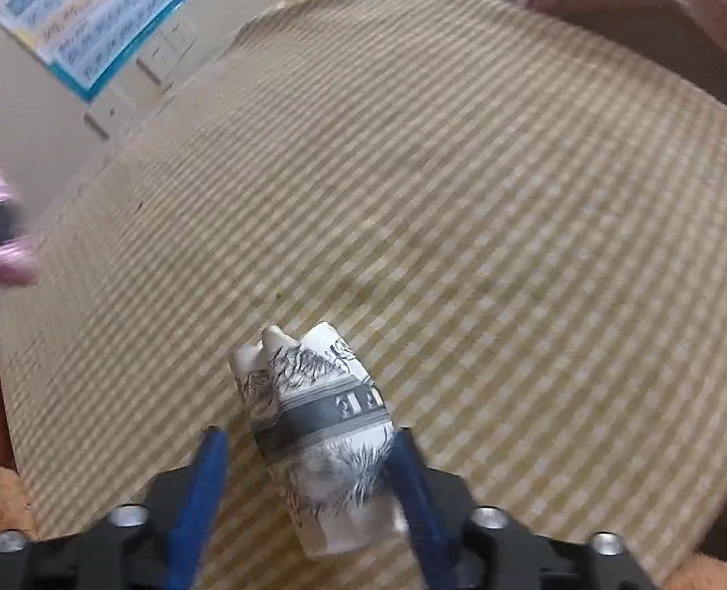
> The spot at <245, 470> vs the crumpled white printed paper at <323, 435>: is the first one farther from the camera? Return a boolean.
True
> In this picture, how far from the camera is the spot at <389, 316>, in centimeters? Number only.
18.4
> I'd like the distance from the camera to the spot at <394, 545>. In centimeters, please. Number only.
13.9
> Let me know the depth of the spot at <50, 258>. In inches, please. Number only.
11.8
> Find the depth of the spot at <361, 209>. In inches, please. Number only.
8.4
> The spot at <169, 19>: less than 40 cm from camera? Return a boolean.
False
